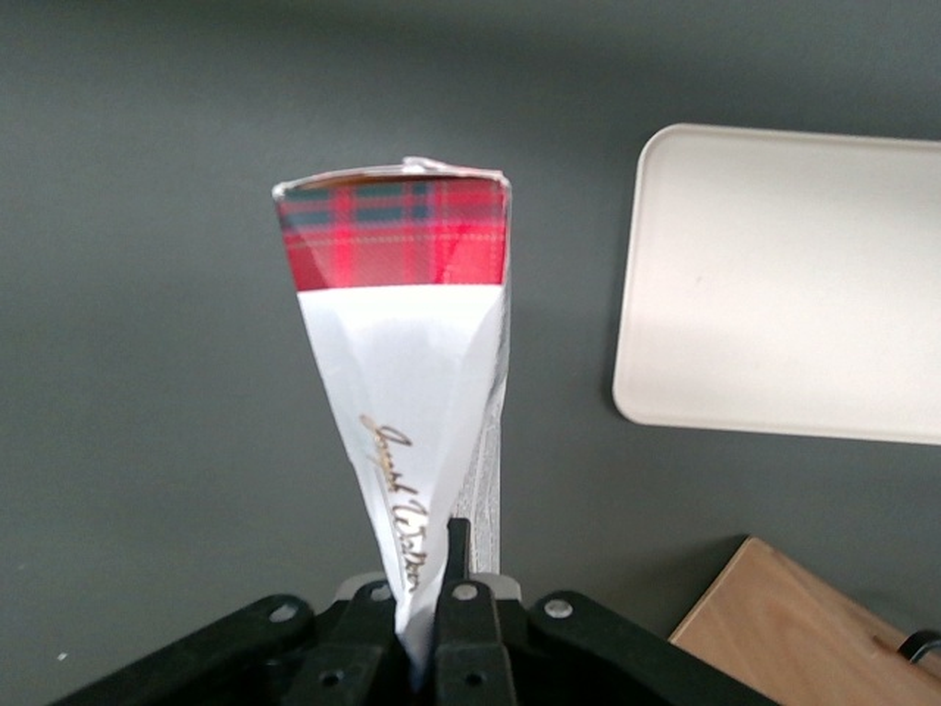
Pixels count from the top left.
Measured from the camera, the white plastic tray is 0.512 m away.
